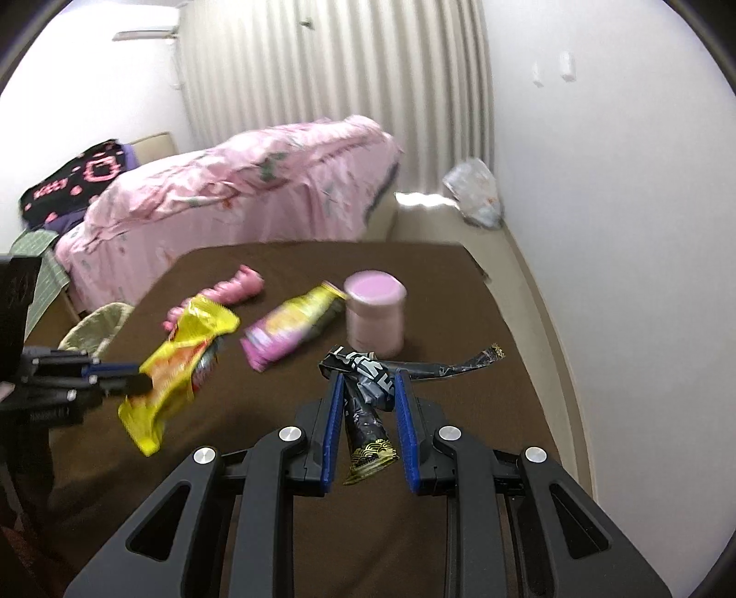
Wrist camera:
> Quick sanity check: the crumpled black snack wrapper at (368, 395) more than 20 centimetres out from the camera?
nope
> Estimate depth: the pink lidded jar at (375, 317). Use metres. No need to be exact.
approx. 0.25 metres
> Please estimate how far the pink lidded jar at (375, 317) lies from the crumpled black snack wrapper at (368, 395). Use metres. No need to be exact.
approx. 0.14 metres
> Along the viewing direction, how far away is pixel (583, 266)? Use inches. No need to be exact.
approx. 27 inches
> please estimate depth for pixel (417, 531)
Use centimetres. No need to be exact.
approx. 14 centimetres
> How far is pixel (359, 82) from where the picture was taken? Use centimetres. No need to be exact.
approx. 169 centimetres
